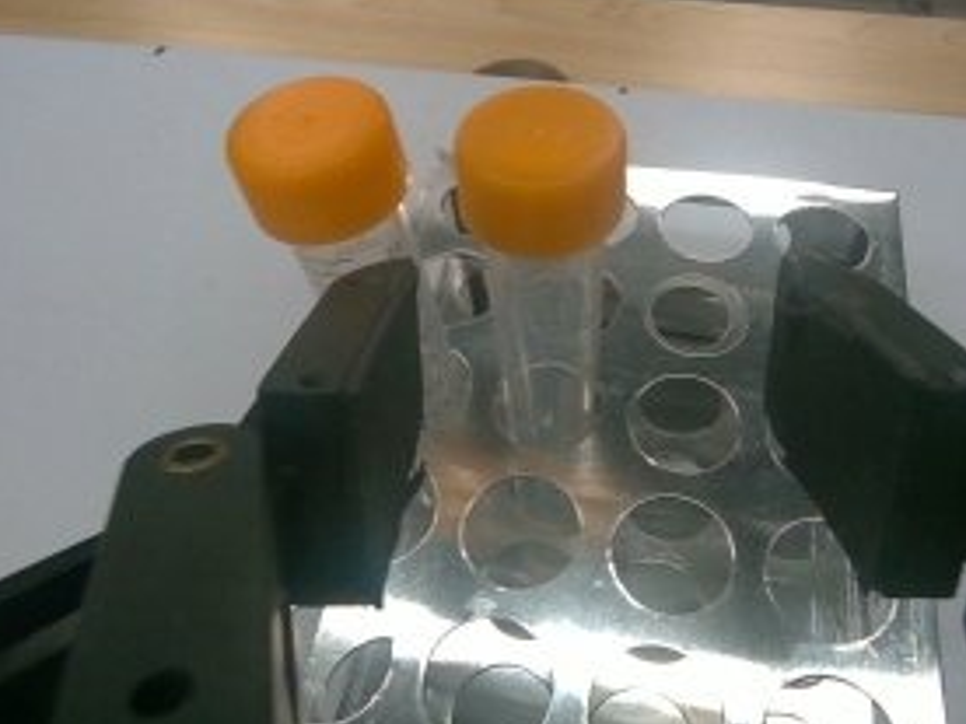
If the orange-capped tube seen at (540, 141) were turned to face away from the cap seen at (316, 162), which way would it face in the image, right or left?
Right.
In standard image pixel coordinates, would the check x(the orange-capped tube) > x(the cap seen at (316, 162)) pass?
Yes.
